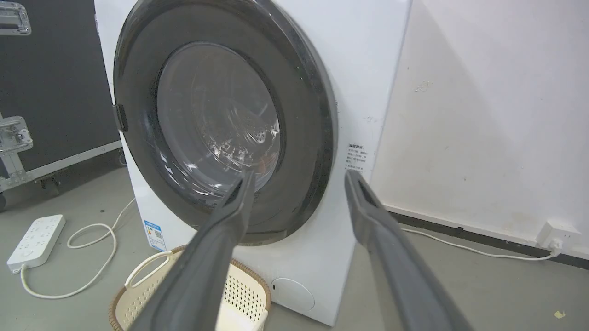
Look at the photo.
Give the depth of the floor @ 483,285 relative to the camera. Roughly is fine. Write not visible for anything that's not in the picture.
69 cm.
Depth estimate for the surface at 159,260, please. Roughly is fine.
71 cm.
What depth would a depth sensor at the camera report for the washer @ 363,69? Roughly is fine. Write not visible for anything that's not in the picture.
31 cm.
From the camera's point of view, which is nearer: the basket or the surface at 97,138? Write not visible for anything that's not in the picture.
The basket.
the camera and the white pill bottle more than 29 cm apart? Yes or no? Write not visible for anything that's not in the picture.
not visible
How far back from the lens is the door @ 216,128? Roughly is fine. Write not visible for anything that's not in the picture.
49 cm.
